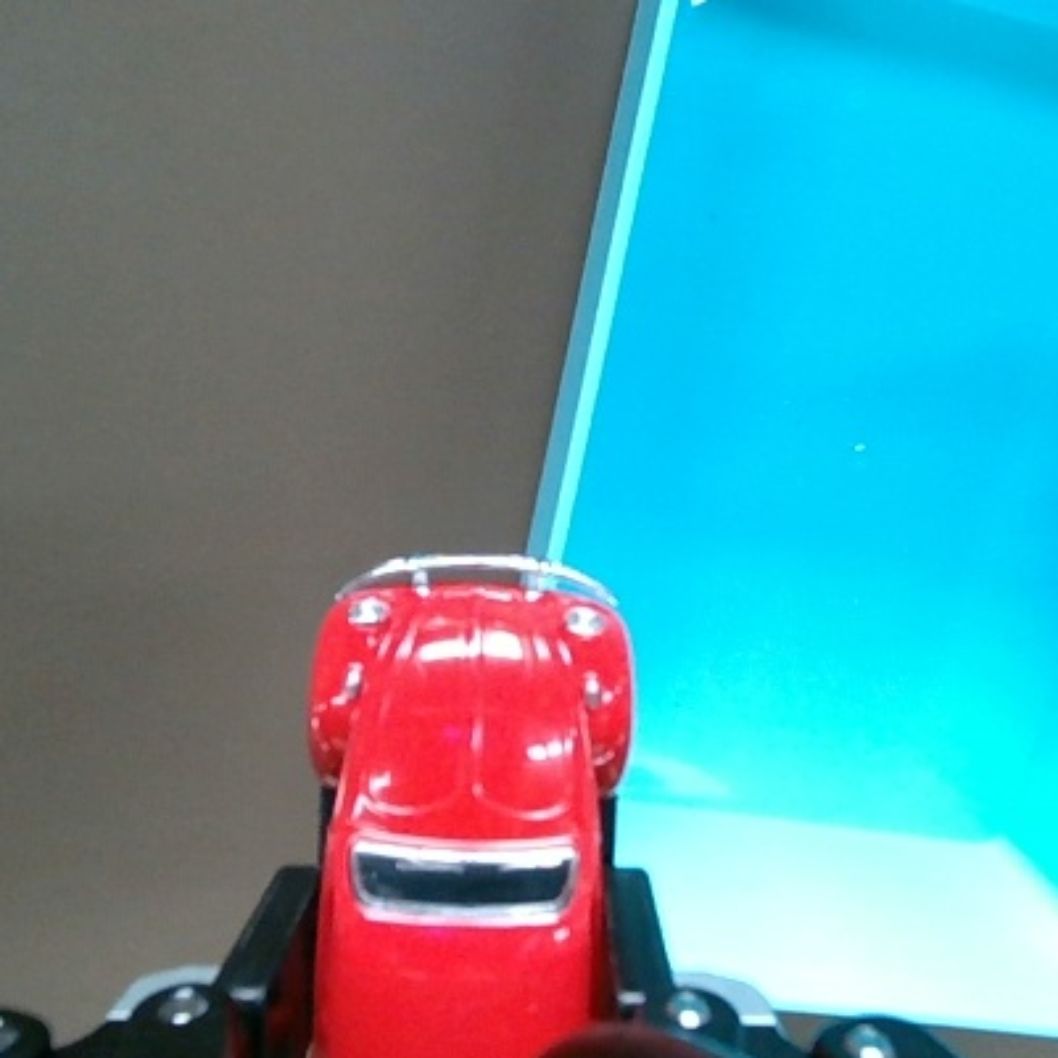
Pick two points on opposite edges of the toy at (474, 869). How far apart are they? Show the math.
Physical span ≈ 3.3 cm
Endpoints: (322, 867), (602, 872)
Span in the image = √((602 − 322)² + (872 − 867)²) = 280 px
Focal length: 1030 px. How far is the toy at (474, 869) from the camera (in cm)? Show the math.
Distance = focal length × physical span ÷ span in the image = 1030 × 3.3 ÷ 280 = 12.1 cm
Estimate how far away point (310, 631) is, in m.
0.36
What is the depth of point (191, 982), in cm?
12.1
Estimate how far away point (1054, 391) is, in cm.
37.4
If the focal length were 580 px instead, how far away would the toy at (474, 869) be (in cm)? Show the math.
Distance = focal length × physical span ÷ span in the image = 580 × 3.3 ÷ 280 = 6.8 cm
